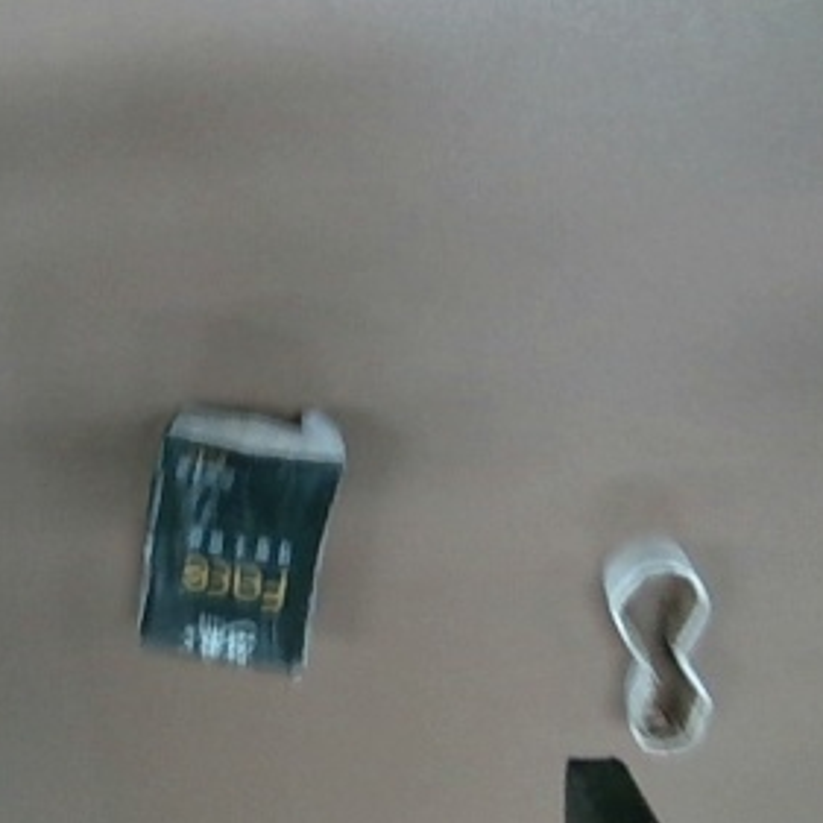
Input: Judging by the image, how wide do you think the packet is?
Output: Around 5.6cm, I'd say.
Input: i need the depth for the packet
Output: 35.5cm.
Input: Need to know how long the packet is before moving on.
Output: It comes to about 8.1cm.
